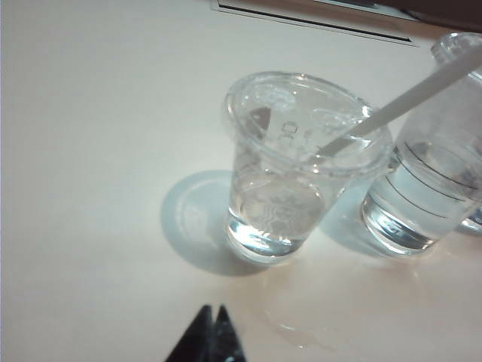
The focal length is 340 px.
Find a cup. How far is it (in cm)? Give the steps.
Pixel: (294, 150)
Edge pixels: (306, 74), (310, 232)
Apparent size = √((310 − 306)² + (232 − 74)²) = 158 px
True size ≈ 10.0 cm
Depth = focal length × true size / apparent size = 340 × 10.0 / 158 = 21.5 cm
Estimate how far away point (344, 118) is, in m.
0.20
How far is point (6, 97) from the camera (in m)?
0.31
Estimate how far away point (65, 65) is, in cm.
36.8
